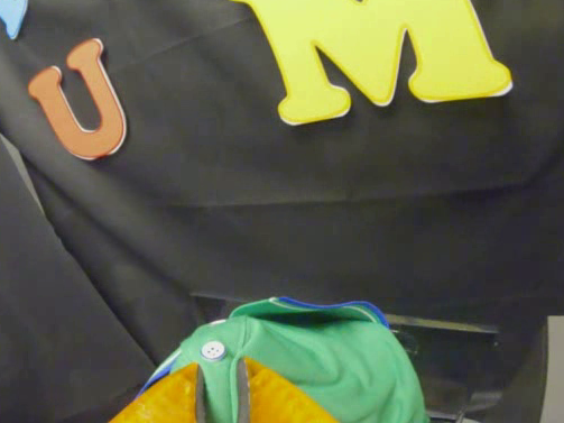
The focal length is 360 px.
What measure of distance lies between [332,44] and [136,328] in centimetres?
113.7

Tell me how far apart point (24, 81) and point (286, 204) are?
0.811 metres

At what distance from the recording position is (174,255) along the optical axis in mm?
907

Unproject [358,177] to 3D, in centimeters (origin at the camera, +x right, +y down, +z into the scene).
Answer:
(13.2, -6.6, 61.2)

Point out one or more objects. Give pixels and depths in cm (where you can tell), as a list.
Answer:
- black cloth wall (284, 183): 67.0 cm
- green garment (334, 361)

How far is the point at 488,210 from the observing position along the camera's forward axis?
0.555 metres

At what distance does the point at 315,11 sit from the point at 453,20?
20.2cm

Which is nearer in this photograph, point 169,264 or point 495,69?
point 495,69

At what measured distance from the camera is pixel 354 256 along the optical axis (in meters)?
0.703

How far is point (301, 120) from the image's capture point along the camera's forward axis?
1.888 ft

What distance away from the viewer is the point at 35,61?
0.689m

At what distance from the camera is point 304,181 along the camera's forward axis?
653 millimetres

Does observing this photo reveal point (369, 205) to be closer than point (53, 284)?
Yes

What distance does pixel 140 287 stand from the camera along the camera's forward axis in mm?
1062

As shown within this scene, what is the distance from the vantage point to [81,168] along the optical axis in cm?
85.8

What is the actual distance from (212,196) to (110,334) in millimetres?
720

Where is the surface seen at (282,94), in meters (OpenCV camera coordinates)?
(0.005, -0.218, 0.564)

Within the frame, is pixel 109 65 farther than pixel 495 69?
Yes
